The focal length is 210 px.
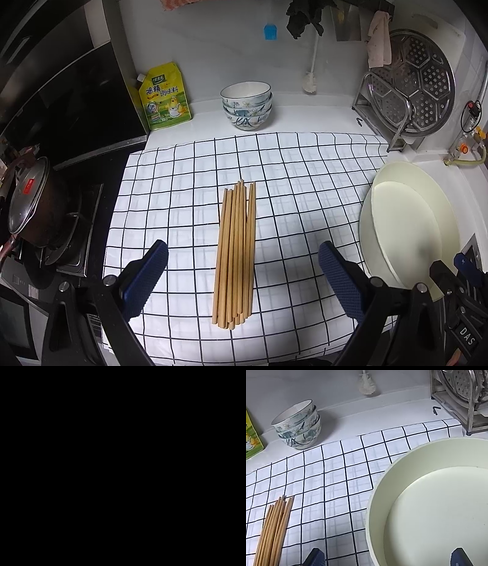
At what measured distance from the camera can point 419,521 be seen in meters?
0.282

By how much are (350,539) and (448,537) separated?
151mm

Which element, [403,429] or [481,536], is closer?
[481,536]

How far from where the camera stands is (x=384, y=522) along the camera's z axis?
11.33 inches

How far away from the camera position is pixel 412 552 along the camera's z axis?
0.252 metres

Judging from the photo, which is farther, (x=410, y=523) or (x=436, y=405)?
(x=436, y=405)

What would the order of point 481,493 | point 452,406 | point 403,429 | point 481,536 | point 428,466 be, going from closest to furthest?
point 481,536, point 481,493, point 428,466, point 403,429, point 452,406

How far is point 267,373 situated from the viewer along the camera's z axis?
489 mm

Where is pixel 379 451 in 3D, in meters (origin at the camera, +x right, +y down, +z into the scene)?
(0.026, -0.037, 0.448)

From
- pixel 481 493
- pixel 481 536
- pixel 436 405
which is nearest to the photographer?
pixel 481 536

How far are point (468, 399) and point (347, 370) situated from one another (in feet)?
1.052

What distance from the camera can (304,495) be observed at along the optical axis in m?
0.405

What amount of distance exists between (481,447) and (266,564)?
0.413 m

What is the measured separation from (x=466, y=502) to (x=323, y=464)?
0.305m

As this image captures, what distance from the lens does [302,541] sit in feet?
1.076

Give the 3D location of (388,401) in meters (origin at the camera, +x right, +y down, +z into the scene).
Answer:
(0.060, -0.200, 0.598)

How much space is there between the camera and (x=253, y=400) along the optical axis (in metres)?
0.529

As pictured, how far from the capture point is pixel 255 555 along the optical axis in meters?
0.319

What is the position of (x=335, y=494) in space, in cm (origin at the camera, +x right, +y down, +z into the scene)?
(-5.9, 4.9, 38.7)

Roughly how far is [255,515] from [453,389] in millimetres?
546

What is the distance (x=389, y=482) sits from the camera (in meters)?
0.295

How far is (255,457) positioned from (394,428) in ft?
1.406
